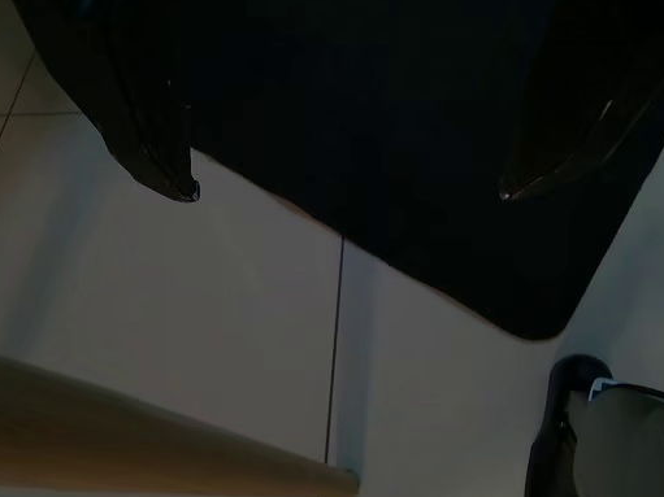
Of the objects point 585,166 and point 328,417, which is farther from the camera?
point 328,417

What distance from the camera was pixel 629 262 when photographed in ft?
1.955

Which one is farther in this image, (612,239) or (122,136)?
(612,239)

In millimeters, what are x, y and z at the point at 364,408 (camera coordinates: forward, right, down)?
(605, 36, 182)

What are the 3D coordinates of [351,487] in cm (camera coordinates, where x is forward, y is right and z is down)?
(56.4, 2.0, 25.3)

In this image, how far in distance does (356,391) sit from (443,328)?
123 millimetres

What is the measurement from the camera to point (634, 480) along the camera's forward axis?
0.289m

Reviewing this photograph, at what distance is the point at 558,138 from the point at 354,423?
0.554 m

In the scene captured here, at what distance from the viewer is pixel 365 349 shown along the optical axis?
621mm

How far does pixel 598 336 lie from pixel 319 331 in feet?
1.013

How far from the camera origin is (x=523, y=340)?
0.596 metres

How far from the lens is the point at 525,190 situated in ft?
0.367

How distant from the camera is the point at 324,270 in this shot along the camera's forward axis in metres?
0.642

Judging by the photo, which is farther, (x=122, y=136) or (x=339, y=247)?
(x=339, y=247)

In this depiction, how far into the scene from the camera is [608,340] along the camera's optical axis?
1.933ft

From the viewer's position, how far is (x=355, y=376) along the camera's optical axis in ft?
2.009
